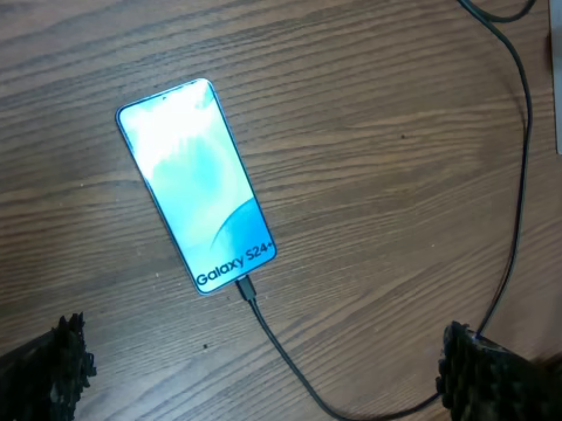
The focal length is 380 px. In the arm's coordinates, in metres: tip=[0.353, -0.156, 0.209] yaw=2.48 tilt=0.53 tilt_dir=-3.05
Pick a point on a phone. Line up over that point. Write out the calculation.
Phone: pixel (173, 124)
Where the gripper would land: (154, 226)
Error right in the image ≈ 0.014 m
Error up in the image ≈ 0.078 m
Image right, in the arm's axes = (cos(yaw), sin(yaw)) = (cos(2.48), sin(2.48)) = (-0.789, 0.614)
Image up, in the arm's axes = (-sin(yaw), cos(yaw)) = (-0.614, -0.789)
Move = error right × image right + error up × image up = 0.014 × (-0.789, 0.614) + 0.078 × (-0.614, -0.789) = (-0.059, -0.053) m
Target = tip + move = (0.353, -0.156) + (-0.059, -0.053) = (0.294, -0.209) m
Distance to move = √((-0.059)² + (-0.053)²) = 0.079 m
Lined up already (within 0.02 m)? 0.079 ≥ 0.02, so no
